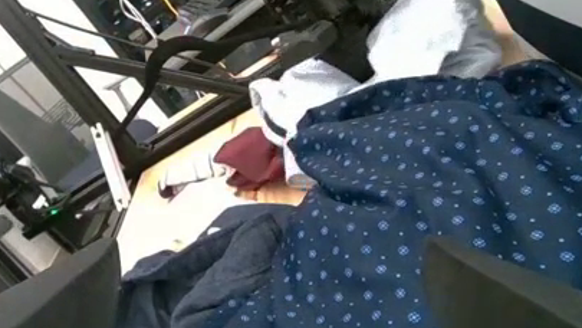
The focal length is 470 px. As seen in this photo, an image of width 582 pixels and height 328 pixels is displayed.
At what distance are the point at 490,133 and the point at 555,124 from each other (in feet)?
0.105

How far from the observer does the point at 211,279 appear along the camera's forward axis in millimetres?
327

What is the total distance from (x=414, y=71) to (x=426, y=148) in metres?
0.135

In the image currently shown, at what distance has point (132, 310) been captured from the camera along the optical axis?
378 mm

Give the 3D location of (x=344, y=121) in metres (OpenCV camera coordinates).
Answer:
(0.039, -0.032, 0.364)

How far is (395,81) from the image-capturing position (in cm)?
35.9

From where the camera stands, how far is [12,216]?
787 mm

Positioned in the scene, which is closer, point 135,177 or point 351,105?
point 351,105

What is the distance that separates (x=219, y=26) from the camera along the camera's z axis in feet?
3.254

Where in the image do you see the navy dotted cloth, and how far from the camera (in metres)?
(456, 203), 0.230 metres

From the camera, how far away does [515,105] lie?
29.3 cm

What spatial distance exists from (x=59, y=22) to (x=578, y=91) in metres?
0.672

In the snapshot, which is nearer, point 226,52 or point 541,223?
point 541,223

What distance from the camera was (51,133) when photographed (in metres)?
2.290

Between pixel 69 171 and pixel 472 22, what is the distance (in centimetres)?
227.8

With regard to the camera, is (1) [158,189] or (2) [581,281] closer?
(2) [581,281]

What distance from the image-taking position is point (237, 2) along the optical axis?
1052 millimetres

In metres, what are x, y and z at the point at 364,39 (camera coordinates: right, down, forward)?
(0.065, -0.114, 0.444)
